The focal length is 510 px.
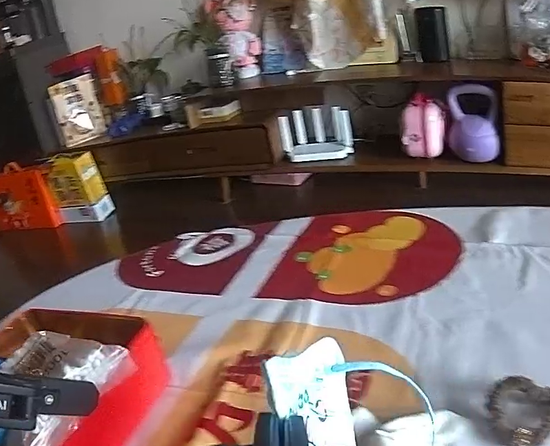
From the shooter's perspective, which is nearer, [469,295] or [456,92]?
[469,295]

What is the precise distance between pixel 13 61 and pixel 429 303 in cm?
235.8

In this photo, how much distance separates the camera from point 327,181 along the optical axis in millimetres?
2153

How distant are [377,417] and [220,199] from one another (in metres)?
1.863

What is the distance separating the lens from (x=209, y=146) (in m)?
2.030

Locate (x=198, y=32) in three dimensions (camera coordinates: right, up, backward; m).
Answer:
(-0.323, 0.824, -2.076)

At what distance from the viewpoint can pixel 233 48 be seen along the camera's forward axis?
6.695ft

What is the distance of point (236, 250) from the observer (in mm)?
669

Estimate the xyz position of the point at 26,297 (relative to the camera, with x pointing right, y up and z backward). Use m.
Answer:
(-0.962, -0.260, -1.810)

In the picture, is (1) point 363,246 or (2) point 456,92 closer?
(1) point 363,246

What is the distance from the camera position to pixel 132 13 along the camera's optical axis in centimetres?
225.1

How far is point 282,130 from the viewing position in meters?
1.982

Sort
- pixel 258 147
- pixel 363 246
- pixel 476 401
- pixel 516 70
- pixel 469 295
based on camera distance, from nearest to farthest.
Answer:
pixel 476 401, pixel 469 295, pixel 363 246, pixel 516 70, pixel 258 147

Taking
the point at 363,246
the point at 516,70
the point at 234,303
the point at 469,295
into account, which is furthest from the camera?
the point at 516,70

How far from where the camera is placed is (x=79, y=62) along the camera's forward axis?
232.7 cm

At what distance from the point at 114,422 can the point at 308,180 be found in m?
1.863

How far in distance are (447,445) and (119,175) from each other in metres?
2.167

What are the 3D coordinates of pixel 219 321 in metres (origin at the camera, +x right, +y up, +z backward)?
(-0.059, -0.103, -0.532)

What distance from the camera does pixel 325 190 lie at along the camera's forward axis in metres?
2.083

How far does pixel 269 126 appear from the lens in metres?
1.919

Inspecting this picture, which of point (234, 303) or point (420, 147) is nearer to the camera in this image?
point (234, 303)

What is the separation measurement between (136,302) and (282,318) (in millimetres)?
194

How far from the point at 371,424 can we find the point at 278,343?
5.96 inches
